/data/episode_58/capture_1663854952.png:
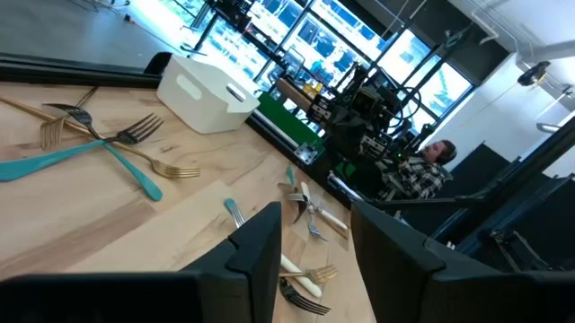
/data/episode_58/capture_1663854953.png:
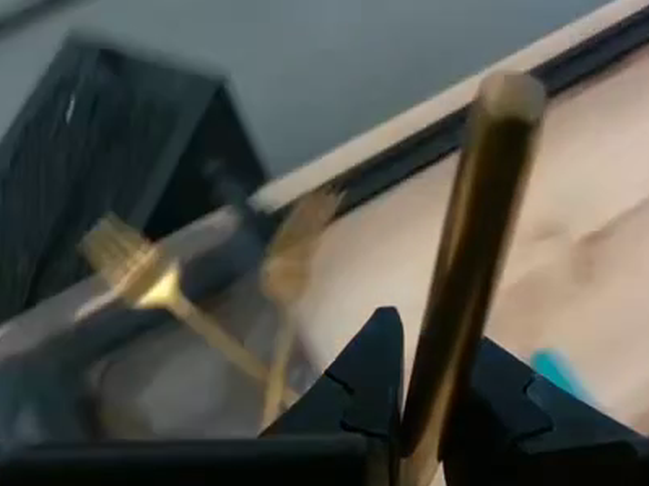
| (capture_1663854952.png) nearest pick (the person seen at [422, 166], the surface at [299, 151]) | surface at [299, 151] |
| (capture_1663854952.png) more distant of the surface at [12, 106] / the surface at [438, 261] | surface at [12, 106] |
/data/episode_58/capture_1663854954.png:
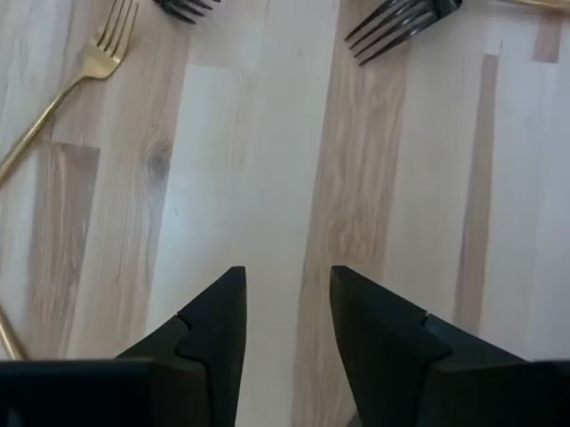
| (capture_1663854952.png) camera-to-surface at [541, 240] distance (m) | 2.53 |
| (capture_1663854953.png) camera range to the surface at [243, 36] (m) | 1.45 |
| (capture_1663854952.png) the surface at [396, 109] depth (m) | 0.63 |
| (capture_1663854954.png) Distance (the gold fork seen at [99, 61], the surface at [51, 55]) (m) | 0.03 |
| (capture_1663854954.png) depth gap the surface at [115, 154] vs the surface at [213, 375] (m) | 0.17 |
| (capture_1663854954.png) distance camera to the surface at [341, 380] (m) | 0.22 |
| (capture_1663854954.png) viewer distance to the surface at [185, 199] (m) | 0.23 |
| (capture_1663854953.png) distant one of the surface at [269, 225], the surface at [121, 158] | surface at [121, 158] |
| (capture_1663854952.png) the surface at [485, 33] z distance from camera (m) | 3.79 |
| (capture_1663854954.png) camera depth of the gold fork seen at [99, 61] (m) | 0.23 |
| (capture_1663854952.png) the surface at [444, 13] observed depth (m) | 3.75 |
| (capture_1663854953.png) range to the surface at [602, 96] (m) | 0.36 |
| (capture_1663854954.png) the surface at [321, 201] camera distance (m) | 0.23 |
